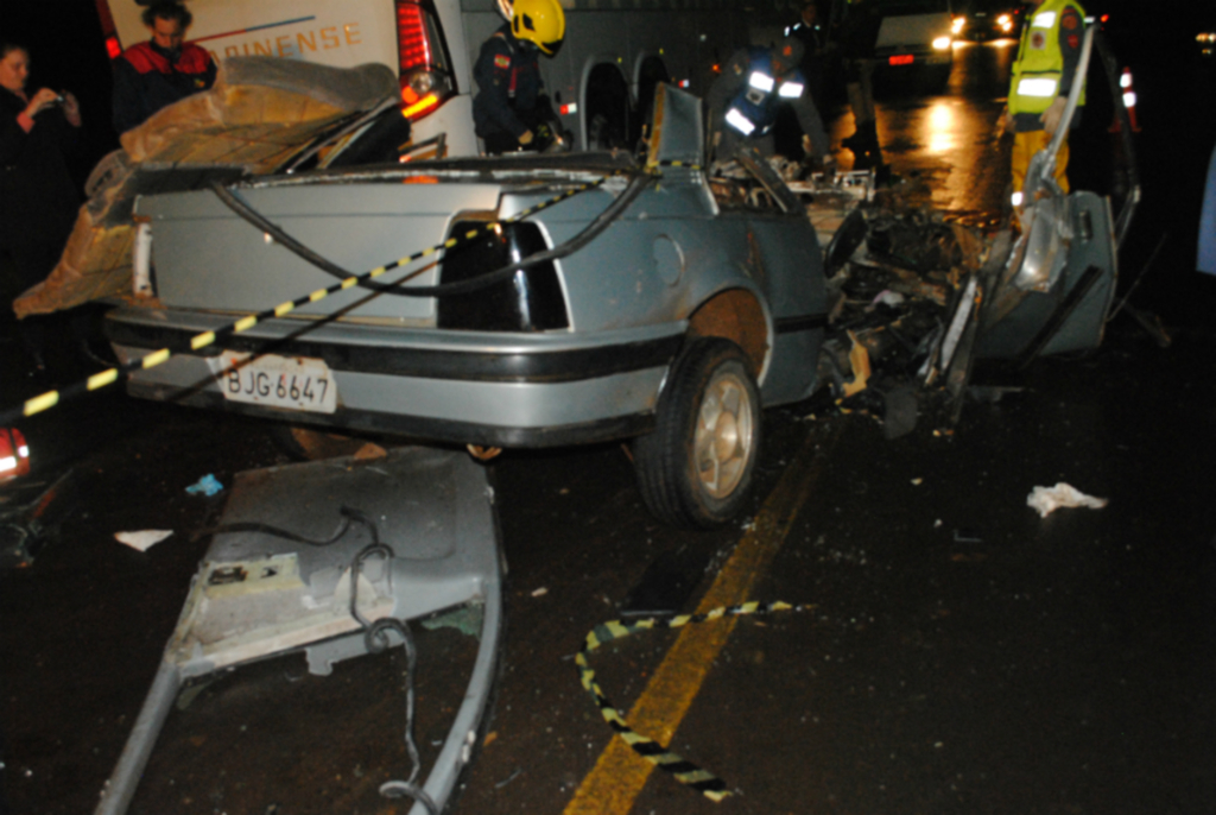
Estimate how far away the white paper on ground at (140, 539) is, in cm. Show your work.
Edges: (113, 537), (173, 533)
Real span ~ 25.5 cm
Apparent span = sqrt((173 - 113)**2 + (537 - 533)**2) = 60 px
Focal length ~ 850 px
Depth = focal length * real span / apparent span = 850 * 25.5 / 60 = 361.2 cm
